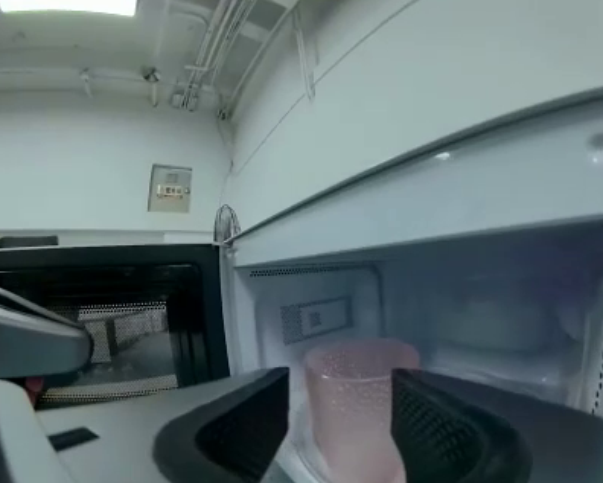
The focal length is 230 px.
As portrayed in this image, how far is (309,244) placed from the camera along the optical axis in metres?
0.123

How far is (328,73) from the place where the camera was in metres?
1.205

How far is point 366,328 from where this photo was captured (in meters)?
0.364

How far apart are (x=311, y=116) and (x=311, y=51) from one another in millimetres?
602

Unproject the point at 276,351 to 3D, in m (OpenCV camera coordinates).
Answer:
(-0.034, 0.138, 0.275)

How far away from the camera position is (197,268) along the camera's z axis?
0.240 m

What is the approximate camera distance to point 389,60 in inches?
32.82

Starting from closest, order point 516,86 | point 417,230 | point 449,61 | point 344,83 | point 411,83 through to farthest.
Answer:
point 417,230, point 516,86, point 449,61, point 411,83, point 344,83

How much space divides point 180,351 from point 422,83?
1.042 m

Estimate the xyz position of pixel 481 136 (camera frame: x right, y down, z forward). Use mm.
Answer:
(49, -30, 49)

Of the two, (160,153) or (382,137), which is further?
(160,153)

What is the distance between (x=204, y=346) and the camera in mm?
232

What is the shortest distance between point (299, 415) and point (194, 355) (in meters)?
0.132

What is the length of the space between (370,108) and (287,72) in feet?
3.762

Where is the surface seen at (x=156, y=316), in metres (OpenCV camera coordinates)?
(-0.161, 0.079, 0.230)

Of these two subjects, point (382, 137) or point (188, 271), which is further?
point (382, 137)

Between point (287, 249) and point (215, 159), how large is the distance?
2927mm

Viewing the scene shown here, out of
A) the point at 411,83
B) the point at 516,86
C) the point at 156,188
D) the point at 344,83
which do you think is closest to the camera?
the point at 516,86

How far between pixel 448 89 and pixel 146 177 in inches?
108.24

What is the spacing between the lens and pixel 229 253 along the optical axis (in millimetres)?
250

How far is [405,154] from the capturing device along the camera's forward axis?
7.0cm

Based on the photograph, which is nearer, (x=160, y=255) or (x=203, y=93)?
(x=160, y=255)

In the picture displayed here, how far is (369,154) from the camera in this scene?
93.7 centimetres
